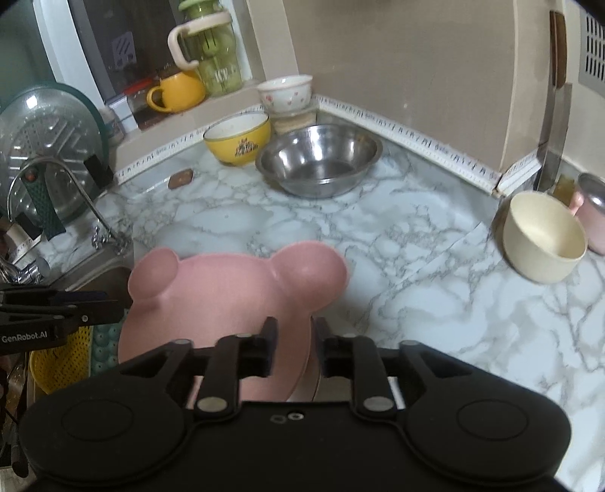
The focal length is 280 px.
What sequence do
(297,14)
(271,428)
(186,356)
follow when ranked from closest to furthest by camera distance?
1. (271,428)
2. (186,356)
3. (297,14)

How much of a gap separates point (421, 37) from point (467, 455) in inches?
15.42

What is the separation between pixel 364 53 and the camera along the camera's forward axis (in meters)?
0.350

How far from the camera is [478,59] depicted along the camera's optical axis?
0.198 metres

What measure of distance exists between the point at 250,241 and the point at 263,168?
0.110 metres

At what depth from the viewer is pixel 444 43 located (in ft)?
0.730

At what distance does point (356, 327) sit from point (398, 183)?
247 mm

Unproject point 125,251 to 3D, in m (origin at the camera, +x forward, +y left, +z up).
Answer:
(0.455, 0.317, 0.010)

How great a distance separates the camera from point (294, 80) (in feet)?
1.676

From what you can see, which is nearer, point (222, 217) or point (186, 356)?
point (186, 356)

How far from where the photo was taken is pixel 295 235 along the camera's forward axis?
36.4cm

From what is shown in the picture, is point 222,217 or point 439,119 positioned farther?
point 222,217

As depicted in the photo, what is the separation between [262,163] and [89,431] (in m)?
0.413

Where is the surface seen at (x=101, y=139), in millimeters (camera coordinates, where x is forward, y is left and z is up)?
(412, 374, 225)

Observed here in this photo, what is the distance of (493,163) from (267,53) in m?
0.497

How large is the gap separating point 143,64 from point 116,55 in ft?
0.249

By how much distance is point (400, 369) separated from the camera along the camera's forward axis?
0.082m

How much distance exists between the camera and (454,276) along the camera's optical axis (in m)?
0.278

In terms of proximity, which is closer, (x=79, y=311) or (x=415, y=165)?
(x=79, y=311)

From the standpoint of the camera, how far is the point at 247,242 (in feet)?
1.227

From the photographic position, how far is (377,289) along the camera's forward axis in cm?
28.8

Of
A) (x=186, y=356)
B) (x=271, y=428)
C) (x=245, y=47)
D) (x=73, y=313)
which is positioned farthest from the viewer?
(x=245, y=47)

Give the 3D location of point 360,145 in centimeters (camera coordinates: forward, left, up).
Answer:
(42.7, -10.4, 18.2)
